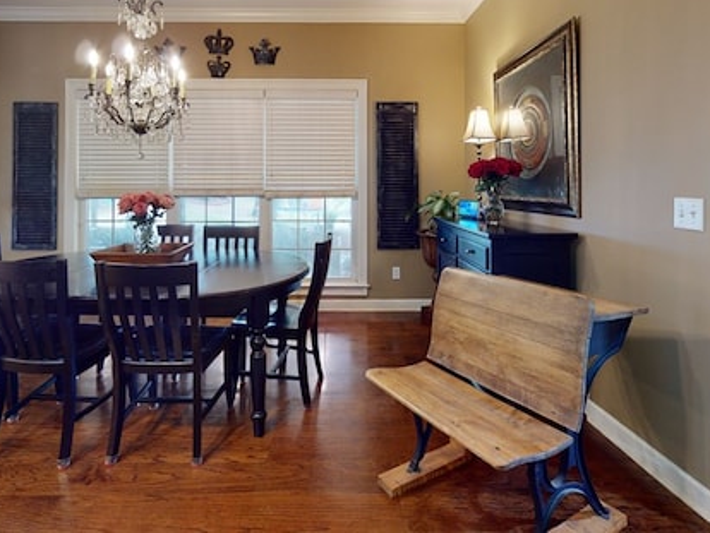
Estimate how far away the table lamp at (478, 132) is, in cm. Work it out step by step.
Edge pixels: (471, 111), (484, 155)
True size ≈ 33.9 cm
Apparent size = √((484 − 471)² + (155 − 111)²) = 46 px
Focal length ≈ 490 px
Distance from the camera = focal length × true size ÷ apparent size = 490 × 33.9 ÷ 46 = 361.1 cm
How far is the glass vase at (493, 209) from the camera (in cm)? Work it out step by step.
Edge pixels: (491, 186), (495, 226)
True size ≈ 23.5 cm
Apparent size = √((495 − 491)² + (226 − 186)²) = 40 px
Distance from the camera = focal length × true size ÷ apparent size = 490 × 23.5 ÷ 40 = 287.9 cm
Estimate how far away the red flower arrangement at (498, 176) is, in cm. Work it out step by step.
Edge pixels: (467, 172), (522, 170)
True size ≈ 31.9 cm
Apparent size = √((522 − 467)² + (172 − 170)²) = 55 px
Distance from the camera = focal length × true size ÷ apparent size = 490 × 31.9 ÷ 55 = 284.2 cm
